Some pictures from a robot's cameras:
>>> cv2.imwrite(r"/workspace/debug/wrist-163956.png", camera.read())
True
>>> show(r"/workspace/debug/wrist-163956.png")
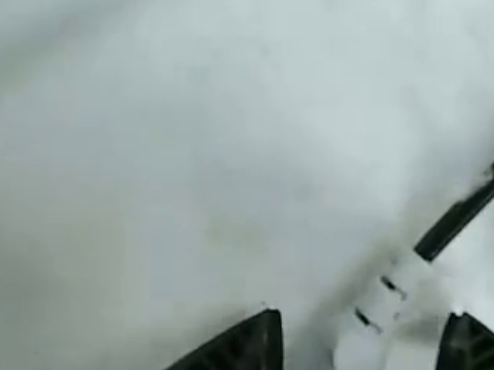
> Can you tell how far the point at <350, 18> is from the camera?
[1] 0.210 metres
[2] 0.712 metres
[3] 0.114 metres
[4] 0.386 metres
[3]
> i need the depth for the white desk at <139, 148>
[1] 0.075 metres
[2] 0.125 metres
[2]
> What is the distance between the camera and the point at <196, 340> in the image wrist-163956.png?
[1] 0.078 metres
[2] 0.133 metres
[2]
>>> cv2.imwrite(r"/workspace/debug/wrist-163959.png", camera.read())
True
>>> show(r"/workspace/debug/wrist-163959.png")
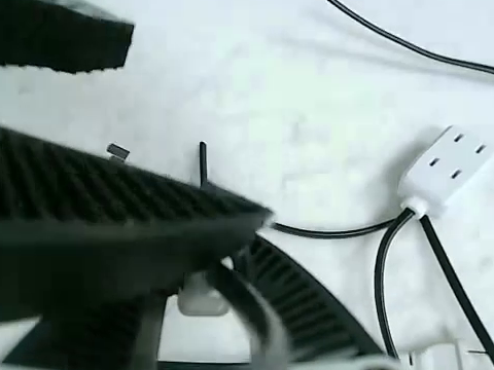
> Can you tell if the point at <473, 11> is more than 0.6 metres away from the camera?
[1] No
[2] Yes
[1]
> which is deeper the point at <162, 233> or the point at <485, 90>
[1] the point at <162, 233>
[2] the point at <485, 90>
[2]
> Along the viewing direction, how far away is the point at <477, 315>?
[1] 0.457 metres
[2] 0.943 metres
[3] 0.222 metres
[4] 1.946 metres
[3]
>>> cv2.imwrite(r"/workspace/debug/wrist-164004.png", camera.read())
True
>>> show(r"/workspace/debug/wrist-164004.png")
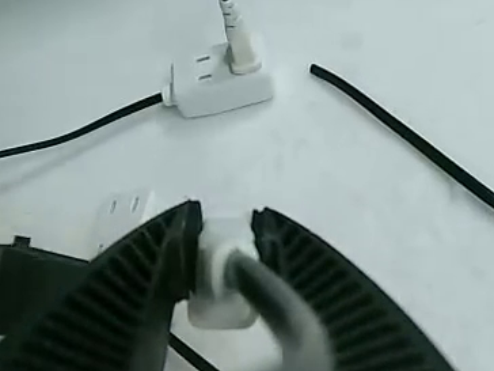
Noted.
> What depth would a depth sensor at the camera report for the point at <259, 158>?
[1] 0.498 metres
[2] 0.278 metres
[2]
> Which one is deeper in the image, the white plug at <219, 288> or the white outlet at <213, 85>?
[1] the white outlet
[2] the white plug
[1]
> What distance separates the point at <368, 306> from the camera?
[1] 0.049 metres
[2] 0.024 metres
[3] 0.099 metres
[3]
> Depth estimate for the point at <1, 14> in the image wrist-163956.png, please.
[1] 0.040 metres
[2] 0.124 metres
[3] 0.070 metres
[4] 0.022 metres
[2]
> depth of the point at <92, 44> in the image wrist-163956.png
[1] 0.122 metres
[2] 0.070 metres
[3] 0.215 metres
[1]
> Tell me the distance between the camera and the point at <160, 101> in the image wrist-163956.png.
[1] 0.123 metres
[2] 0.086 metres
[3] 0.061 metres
[1]
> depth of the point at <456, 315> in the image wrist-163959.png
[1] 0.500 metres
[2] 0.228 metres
[2]
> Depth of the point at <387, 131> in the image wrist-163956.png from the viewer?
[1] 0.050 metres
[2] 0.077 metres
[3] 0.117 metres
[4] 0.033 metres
[3]
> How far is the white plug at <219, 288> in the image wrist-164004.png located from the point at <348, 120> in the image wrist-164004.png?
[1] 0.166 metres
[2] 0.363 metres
[1]
